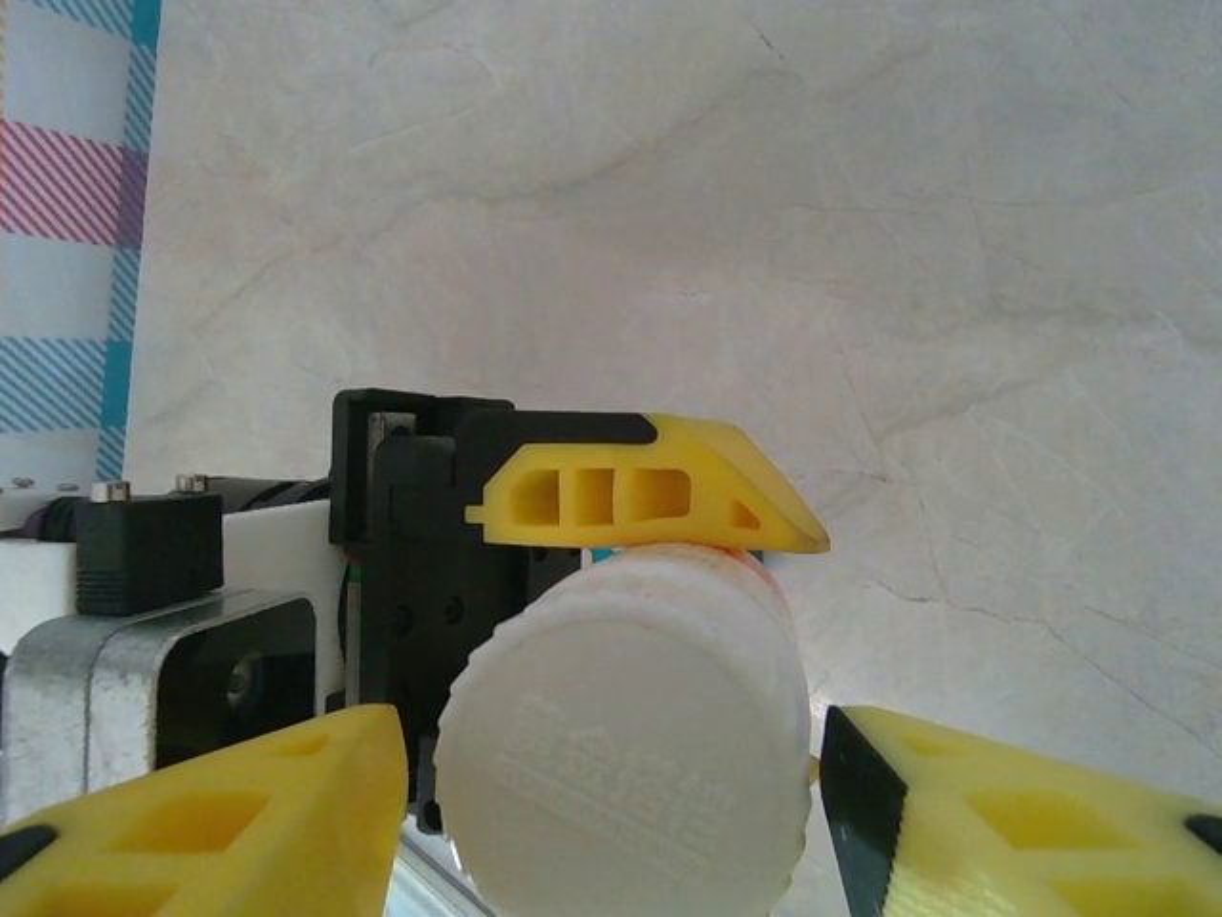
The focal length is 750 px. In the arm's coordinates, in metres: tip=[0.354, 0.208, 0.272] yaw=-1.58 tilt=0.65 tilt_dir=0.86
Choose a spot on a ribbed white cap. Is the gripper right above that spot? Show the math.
Ribbed white cap: at (621, 746)
Spot straight below the gripper: (614, 744)
Gap right in the picture ≈ 0.007 m
Gap up in the picture ≈ 0.005 m
Picture right, in the arm's axes = (cos(yaw), sin(yaw)) = (cos(-1.58), sin(-1.58)) = (-0.009, -1.000)
Picture up, in the arm's axes = (-sin(yaw), cos(yaw)) = (1.000, -0.009)
Move = gap right * picture right + gap up * picture up = 0.007 * (-0.009, -1.000) + 0.005 * (1.000, -0.009) = (0.005, -0.007) m
Target = tip + move = (0.354, 0.208) + (0.005, -0.007) = (0.359, 0.201) m
Distance to move = sqrt(0.005^2 + (-0.007)^2) = 0.009 m
Lined up (within 0.02 m)? 0.009 < 0.02, so yes
